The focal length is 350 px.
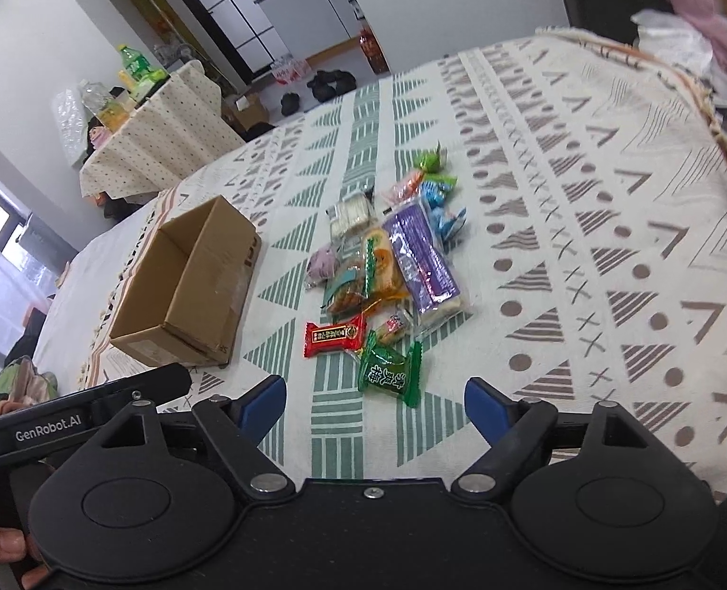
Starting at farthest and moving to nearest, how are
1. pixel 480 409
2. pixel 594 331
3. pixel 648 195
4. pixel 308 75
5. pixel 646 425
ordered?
pixel 308 75, pixel 648 195, pixel 594 331, pixel 646 425, pixel 480 409

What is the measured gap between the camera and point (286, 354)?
1.171 feet

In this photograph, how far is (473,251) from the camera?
0.319 metres

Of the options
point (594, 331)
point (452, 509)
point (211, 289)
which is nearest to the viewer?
point (452, 509)

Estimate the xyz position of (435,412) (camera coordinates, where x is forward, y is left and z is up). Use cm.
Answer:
(26.3, -5.6, -9.2)

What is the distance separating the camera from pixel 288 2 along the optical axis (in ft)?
6.285

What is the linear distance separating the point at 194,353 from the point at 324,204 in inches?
10.16

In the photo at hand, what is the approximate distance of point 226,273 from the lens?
401 mm

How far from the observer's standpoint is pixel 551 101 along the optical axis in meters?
0.379

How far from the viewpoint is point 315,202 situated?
1.587 ft

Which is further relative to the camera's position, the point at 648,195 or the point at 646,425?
the point at 648,195

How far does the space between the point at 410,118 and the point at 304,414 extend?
0.454m

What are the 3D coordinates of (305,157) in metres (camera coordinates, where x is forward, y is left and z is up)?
(0.590, 0.103, 0.243)

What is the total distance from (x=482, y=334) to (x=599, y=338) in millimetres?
97

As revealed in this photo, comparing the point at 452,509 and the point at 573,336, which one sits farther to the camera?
the point at 573,336

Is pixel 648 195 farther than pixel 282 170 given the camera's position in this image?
No

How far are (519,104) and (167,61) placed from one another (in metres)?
3.175

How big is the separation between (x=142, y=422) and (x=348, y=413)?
23.7 centimetres

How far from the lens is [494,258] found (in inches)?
11.99

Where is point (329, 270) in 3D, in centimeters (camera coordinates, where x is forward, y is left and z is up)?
(36.1, 3.5, 2.5)

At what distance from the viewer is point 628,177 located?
0.892ft

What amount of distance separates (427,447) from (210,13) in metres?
3.677

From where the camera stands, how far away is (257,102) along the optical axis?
194.3 cm
